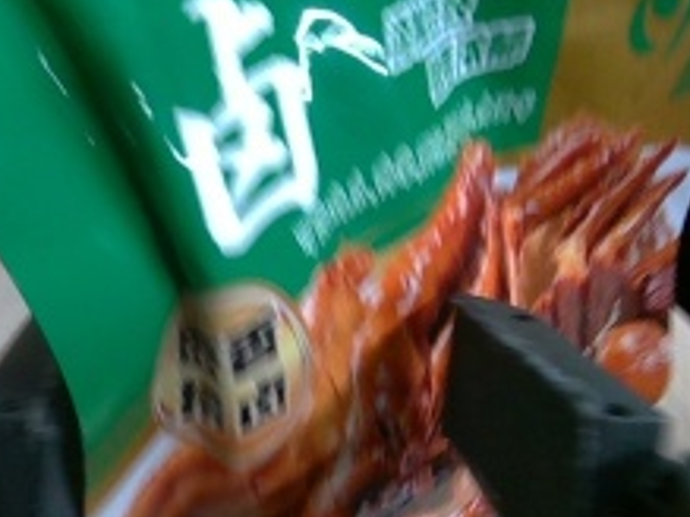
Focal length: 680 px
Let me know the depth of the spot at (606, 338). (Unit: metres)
Maybe 0.155 m.
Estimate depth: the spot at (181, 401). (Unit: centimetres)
Close to 7.2 cm.
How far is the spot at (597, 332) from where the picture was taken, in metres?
Roughly 0.151 m.
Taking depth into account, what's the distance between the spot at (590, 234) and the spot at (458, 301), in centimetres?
4.4 cm or so.
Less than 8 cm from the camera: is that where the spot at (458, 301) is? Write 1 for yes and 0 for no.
0
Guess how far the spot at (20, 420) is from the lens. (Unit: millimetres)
Its depth is about 65 mm.
